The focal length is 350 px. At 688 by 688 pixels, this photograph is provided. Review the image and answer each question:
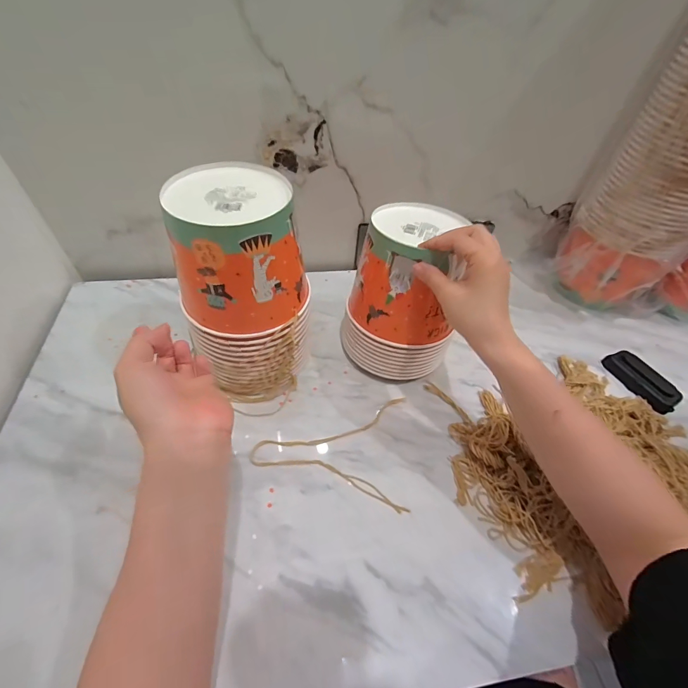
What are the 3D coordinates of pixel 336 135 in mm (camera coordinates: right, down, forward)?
(-12, -305, 518)

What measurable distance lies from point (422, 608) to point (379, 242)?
0.394m

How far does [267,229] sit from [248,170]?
109mm

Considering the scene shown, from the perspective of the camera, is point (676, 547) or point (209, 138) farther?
point (209, 138)

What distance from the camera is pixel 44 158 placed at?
55.0cm

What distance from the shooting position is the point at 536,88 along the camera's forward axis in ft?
1.772

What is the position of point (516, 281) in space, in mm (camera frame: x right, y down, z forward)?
(341, -124, 702)

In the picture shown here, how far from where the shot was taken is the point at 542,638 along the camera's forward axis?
1.148 ft

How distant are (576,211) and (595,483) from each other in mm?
481

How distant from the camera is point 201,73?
0.702m

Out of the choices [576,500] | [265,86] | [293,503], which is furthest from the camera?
[265,86]

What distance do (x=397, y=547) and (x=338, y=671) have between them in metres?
0.119

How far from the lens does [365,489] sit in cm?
42.9

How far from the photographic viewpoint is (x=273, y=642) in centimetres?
33.6

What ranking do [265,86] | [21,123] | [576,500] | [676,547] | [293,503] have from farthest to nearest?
[21,123]
[265,86]
[293,503]
[576,500]
[676,547]

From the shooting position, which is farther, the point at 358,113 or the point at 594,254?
the point at 594,254

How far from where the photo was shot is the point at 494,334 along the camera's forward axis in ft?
1.117

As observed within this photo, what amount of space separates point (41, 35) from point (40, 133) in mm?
150

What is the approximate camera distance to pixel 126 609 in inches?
9.39

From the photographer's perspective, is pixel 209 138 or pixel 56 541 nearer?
pixel 56 541

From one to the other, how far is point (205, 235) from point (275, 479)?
0.287 m

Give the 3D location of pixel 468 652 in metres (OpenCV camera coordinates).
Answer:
(0.120, 0.297, 0.341)

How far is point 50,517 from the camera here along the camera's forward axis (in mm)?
387
